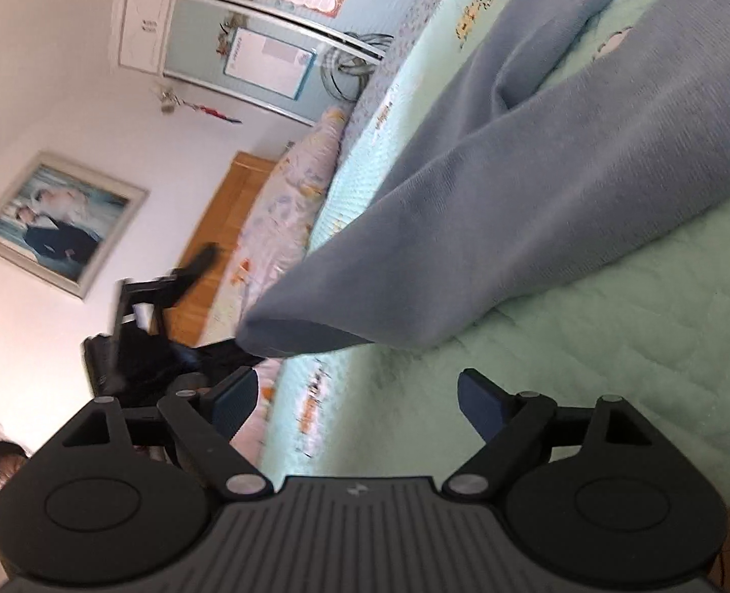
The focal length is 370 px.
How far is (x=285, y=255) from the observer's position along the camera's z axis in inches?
46.15

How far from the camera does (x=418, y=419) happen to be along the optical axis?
0.28 meters

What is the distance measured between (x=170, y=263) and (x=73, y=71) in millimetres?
1878

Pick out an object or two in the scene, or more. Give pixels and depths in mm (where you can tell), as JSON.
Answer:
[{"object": "patterned pillow", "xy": [298, 182], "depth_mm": 1390}, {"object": "wooden headboard", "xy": [222, 223], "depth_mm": 1783}, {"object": "garment", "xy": [535, 208]}]

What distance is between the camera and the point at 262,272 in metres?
1.16

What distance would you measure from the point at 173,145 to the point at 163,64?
954mm

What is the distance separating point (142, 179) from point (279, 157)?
94.6 cm

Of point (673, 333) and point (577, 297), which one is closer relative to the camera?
point (673, 333)

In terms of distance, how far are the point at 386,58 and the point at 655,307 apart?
1561 mm

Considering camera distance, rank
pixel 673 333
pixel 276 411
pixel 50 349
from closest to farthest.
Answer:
pixel 673 333
pixel 276 411
pixel 50 349

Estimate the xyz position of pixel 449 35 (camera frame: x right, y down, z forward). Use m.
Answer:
(0.156, -0.470, 0.555)

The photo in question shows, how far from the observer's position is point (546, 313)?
0.19 meters

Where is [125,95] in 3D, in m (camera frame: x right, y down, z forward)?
(-1.742, -1.453, 2.060)

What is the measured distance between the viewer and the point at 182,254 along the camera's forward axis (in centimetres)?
165.3

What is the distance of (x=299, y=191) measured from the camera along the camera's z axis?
1.35 m

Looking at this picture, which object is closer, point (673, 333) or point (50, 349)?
point (673, 333)

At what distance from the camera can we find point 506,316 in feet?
0.75

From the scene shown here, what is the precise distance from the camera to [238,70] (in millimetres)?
2352
